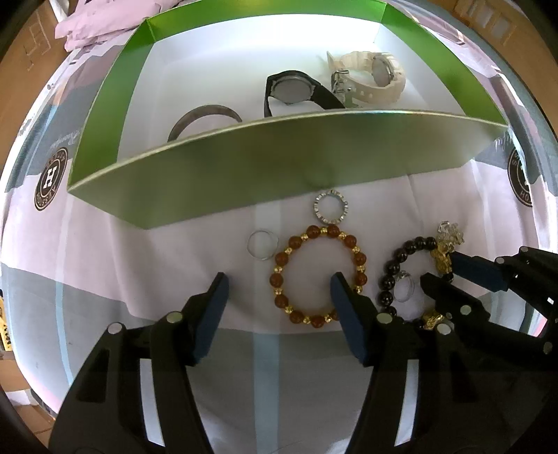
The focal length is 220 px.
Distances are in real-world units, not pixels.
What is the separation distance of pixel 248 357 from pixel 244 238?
72 millimetres

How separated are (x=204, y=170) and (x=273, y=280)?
0.228ft

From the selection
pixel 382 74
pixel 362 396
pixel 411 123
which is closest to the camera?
pixel 411 123

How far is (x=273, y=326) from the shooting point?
112 mm

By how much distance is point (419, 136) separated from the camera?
8.5 centimetres

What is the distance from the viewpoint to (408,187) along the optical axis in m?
0.136

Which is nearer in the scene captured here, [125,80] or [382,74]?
[125,80]

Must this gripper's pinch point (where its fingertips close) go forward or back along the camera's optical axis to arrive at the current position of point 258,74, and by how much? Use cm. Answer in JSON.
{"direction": "forward", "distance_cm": 3.3}

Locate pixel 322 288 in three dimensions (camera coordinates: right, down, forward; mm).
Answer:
(25, 38, 118)

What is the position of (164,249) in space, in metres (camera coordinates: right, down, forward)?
(-0.074, 0.017, 0.123)

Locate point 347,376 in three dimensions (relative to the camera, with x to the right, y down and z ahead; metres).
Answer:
(0.042, 0.095, 0.103)

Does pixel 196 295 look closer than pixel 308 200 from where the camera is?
Yes

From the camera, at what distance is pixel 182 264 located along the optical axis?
0.121 m

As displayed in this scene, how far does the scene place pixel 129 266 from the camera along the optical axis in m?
0.116

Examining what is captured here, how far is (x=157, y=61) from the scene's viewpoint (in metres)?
0.151

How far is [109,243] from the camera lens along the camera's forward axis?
12.2cm

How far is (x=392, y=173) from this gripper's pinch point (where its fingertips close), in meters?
0.104

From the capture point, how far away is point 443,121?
73 mm

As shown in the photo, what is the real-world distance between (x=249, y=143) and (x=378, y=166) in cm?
8.2

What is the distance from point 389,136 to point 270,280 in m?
0.096

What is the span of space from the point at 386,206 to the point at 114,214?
6.59 inches

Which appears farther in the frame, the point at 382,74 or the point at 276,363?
the point at 382,74

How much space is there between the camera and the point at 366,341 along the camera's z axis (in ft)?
0.216

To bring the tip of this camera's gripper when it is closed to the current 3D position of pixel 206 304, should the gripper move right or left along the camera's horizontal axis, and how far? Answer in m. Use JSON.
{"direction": "left", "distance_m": 0.032}

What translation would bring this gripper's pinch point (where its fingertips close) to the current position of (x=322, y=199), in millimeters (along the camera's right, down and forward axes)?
(28, -49, 3)

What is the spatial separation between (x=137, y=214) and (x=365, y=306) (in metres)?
0.124

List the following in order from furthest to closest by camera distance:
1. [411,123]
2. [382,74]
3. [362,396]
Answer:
[382,74]
[362,396]
[411,123]
